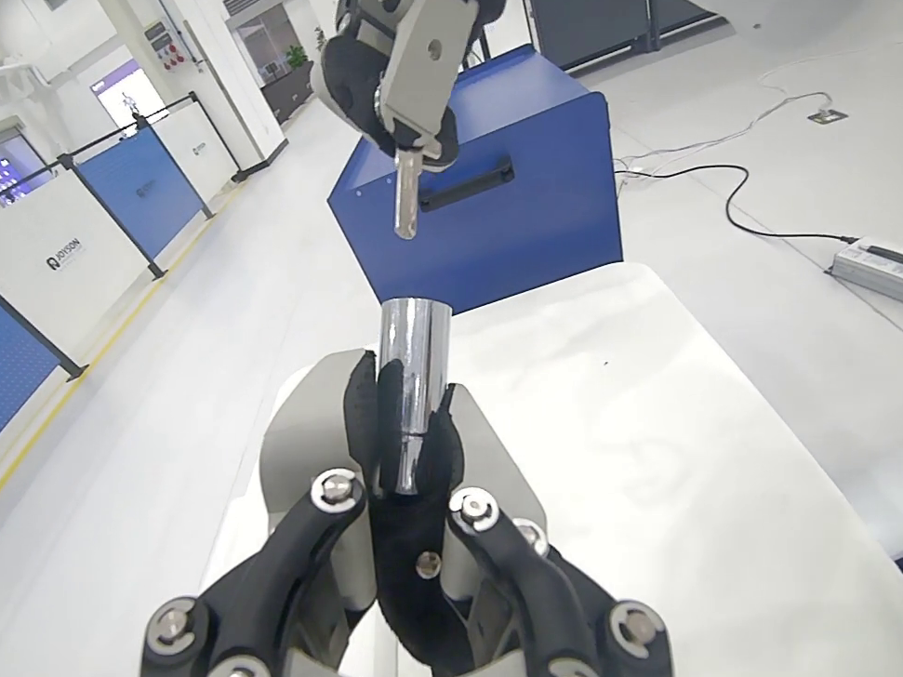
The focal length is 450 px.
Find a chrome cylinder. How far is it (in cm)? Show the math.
Position in the image: (413, 338)
Edge pixels: (405, 494), (417, 298)
Size in the image = sqrt((417 - 405)**2 + (494 - 298)**2) = 196 px
Real size ~ 5.1 cm
Distance = focal length * real size / size in the image = 450 * 5.1 / 196 = 11.7 cm
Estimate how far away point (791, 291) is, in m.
1.244
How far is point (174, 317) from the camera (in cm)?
317.0
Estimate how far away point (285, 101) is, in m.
6.258
